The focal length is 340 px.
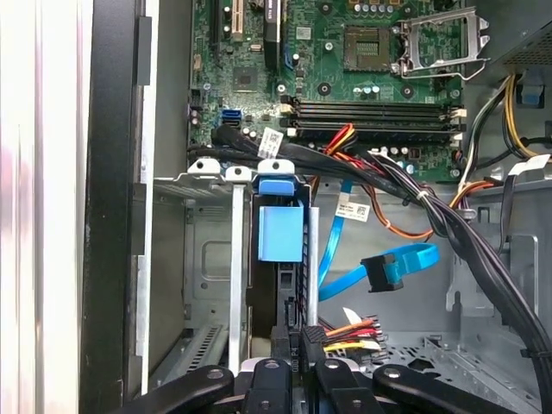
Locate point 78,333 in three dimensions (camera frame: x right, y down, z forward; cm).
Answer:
(-18.4, 11.5, 31.8)

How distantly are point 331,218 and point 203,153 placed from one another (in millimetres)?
131

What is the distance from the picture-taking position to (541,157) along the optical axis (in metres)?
0.223

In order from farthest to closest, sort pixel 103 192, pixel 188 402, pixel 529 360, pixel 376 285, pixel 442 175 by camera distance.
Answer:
pixel 442 175, pixel 529 360, pixel 376 285, pixel 103 192, pixel 188 402

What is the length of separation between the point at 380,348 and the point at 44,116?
35.0cm

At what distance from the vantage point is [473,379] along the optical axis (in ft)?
0.789

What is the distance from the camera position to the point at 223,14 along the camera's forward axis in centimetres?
30.3

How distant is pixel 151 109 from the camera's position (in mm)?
155

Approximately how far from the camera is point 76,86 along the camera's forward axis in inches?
12.71

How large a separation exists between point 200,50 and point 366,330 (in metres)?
0.269

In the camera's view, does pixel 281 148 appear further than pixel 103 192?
Yes

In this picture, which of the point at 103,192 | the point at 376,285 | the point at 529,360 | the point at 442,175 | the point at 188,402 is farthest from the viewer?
the point at 442,175

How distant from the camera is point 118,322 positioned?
144 mm

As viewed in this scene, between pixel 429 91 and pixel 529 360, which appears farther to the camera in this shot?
pixel 429 91

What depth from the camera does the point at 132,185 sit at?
0.149 meters

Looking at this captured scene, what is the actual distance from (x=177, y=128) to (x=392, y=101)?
0.619 feet

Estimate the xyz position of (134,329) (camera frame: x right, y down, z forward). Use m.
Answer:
(-0.061, 0.053, 0.150)

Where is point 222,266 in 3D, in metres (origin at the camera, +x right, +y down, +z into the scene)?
(-0.048, 0.051, 0.316)

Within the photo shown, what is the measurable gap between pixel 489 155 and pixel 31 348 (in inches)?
18.24

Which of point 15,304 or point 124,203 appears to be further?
point 15,304

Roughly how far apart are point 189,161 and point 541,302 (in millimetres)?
270

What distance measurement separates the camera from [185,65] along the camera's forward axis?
0.934ft

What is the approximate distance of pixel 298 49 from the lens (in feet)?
1.011
